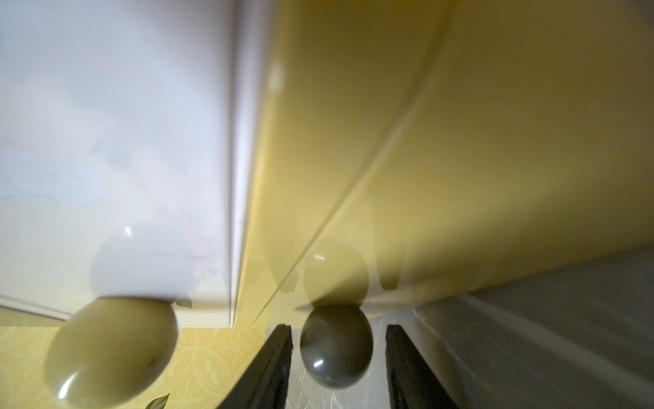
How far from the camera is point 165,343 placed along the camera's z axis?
72 millimetres

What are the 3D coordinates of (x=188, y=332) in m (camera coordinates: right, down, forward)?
(-0.355, 0.289, 0.561)

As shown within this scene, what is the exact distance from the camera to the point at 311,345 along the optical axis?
0.280 feet

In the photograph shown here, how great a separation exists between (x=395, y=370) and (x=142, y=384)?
0.076 m

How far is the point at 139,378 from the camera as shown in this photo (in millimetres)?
64

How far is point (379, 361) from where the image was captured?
12.3cm

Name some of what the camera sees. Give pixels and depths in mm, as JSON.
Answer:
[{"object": "dark grey knob", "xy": [336, 345], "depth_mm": 83}]

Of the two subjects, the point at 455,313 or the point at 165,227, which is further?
the point at 455,313

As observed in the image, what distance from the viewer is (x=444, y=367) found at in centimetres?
8.1

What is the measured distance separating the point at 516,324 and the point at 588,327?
15 millimetres

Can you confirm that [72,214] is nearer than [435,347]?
Yes

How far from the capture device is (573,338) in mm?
51

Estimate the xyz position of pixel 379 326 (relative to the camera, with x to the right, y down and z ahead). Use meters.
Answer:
(0.025, 0.060, 0.123)

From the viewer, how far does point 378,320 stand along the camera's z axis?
0.124m

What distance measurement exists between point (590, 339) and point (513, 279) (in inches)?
0.71

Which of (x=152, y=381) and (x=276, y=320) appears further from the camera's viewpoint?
(x=276, y=320)

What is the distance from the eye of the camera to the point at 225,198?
0.041 meters
